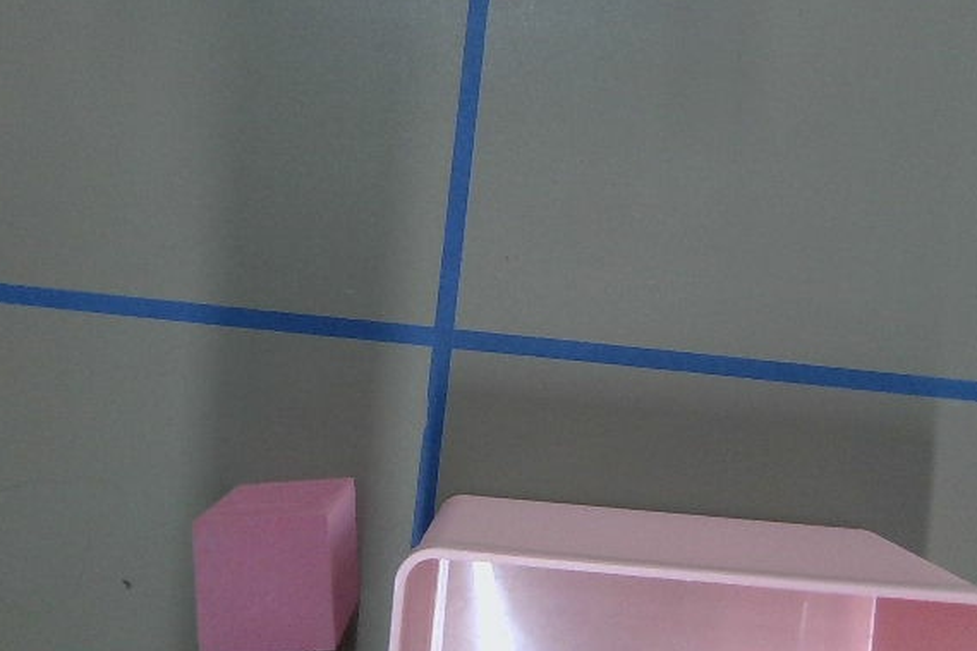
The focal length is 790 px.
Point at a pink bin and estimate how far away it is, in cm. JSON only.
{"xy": [515, 583], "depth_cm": 40.6}
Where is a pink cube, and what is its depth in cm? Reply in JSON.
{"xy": [275, 547], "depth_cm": 34.5}
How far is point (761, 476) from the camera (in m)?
0.407
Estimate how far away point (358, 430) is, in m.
0.407
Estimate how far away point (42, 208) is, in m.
0.407
